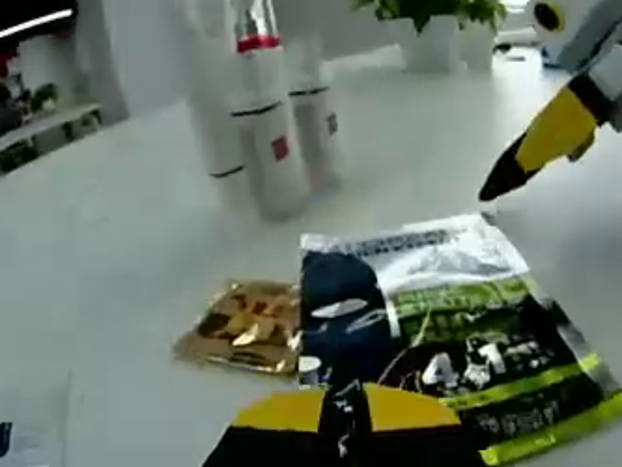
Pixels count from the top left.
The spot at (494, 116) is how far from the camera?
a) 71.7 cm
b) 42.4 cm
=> b
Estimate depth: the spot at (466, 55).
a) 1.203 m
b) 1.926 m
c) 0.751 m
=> c
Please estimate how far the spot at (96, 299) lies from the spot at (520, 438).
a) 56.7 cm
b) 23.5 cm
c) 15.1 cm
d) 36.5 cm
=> b
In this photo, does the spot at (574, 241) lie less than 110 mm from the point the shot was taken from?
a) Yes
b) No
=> b
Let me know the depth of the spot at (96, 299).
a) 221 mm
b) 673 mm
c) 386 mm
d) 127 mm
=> a
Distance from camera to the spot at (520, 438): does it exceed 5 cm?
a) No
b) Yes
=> b
